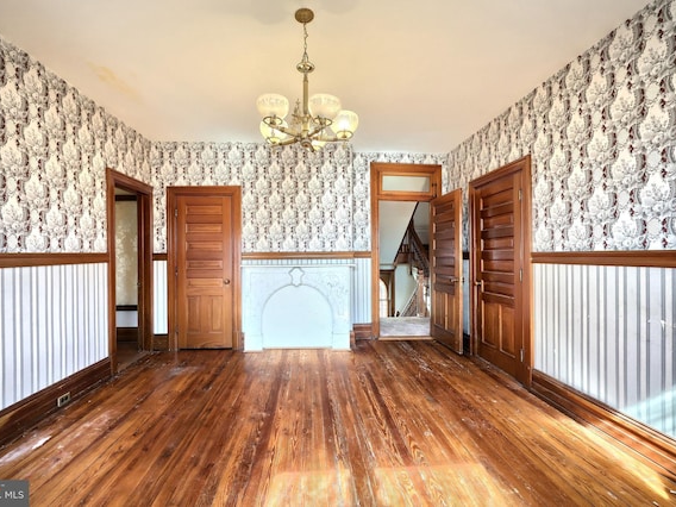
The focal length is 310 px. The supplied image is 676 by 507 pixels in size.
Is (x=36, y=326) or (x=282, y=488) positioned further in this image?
(x=36, y=326)

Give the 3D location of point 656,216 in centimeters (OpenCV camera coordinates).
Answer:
(188, -22, 189)

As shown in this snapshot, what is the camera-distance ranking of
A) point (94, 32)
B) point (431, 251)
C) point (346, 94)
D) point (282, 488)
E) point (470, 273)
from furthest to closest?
point (431, 251) → point (470, 273) → point (346, 94) → point (94, 32) → point (282, 488)

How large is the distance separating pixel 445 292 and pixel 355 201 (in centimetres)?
174

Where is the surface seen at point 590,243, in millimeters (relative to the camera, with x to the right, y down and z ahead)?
(1836, -74, 2302)

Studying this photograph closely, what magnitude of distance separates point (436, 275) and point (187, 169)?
3705 millimetres

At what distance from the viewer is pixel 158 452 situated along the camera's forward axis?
6.02ft

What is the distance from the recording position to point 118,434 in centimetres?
202

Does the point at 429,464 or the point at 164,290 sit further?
the point at 164,290

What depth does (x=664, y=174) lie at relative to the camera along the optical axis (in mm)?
1846

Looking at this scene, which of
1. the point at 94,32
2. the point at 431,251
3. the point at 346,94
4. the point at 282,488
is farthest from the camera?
the point at 431,251

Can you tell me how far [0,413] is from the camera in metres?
1.93

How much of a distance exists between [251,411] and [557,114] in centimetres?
343

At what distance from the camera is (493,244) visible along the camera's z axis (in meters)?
3.45

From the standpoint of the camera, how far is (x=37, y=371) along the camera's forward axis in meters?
2.22

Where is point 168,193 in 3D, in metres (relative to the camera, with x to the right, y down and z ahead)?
(-2.24, -0.79, 3.97)

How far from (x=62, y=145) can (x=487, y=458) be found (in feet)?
12.8

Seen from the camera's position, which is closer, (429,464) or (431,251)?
(429,464)

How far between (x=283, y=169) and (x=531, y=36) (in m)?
2.90

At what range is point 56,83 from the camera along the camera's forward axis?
2.45 metres

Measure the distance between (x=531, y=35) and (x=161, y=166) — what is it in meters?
4.11

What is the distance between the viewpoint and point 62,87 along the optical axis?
99.1 inches

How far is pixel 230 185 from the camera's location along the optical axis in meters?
4.06
